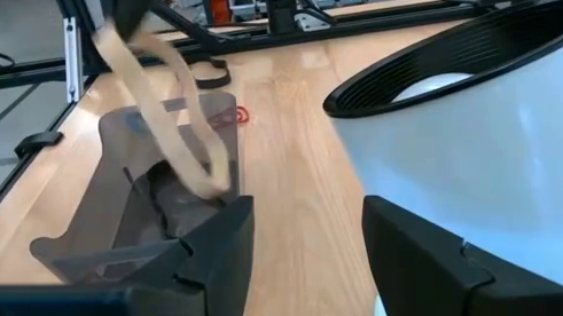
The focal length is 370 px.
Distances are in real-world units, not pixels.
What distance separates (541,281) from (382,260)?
0.036 metres

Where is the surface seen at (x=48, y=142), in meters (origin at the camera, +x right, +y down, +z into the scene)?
(-0.315, -0.021, 0.488)

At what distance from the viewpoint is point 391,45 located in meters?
0.629

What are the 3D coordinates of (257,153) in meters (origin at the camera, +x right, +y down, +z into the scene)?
(-0.028, -0.005, 0.424)

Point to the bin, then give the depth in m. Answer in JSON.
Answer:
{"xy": [120, 237], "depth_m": 0.336}

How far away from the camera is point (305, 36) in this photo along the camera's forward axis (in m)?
0.679

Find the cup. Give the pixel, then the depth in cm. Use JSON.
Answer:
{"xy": [499, 110], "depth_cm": 10.5}

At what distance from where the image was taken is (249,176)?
39.2cm

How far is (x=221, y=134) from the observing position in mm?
401

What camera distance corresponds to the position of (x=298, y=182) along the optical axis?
37.6 cm

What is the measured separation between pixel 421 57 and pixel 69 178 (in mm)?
404

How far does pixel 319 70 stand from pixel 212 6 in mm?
2198

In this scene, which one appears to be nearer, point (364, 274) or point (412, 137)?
point (412, 137)

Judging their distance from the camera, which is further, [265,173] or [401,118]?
[265,173]

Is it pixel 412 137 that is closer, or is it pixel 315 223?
pixel 412 137

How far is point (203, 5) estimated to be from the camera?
8.229 feet

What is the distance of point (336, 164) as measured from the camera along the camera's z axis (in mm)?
392

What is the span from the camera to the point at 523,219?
118 millimetres

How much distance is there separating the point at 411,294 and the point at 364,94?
131 millimetres
